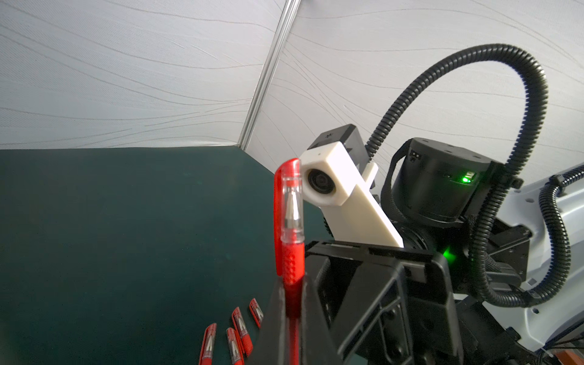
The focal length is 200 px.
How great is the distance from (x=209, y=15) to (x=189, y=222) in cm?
47.8

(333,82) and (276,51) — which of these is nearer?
(333,82)

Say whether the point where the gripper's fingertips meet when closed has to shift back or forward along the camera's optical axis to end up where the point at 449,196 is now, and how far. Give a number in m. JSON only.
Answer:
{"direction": "forward", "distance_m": 0.051}

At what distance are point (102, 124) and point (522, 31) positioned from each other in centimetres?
91.8

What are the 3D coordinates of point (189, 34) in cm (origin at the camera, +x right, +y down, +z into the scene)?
(-24.2, -32.2, 49.5)

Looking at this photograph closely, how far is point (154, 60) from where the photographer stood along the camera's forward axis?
460 mm

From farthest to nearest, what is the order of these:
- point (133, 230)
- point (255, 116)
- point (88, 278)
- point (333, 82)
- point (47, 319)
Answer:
point (255, 116) → point (333, 82) → point (133, 230) → point (88, 278) → point (47, 319)

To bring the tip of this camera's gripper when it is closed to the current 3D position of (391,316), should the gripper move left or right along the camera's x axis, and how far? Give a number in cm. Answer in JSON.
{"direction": "right", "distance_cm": 4.9}

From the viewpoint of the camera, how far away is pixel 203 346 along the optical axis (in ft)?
0.769

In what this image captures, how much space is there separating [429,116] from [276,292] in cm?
61.4

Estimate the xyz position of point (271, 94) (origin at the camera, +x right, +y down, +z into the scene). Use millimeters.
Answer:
(-69, -294, 783)

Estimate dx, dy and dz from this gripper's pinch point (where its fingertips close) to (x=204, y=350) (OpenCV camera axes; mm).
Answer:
(-94, 133, 133)

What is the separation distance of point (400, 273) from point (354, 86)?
618 millimetres

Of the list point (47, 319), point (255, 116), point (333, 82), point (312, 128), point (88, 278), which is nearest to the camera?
point (47, 319)

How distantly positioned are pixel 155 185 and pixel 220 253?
200 mm

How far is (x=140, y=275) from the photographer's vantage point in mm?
267

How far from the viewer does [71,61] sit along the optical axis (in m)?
0.357

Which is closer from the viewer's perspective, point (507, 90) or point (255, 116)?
point (507, 90)

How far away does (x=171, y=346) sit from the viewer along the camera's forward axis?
223 millimetres

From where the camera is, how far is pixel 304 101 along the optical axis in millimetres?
714

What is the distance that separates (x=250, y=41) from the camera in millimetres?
649

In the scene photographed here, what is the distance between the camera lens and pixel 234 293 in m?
0.304

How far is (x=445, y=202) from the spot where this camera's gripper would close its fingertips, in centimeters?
12.9

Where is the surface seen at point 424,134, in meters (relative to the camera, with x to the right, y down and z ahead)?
(0.359, -0.105, 0.542)

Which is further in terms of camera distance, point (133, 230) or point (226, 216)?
point (226, 216)

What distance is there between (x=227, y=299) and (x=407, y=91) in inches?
12.47

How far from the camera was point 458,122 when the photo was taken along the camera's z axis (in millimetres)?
503
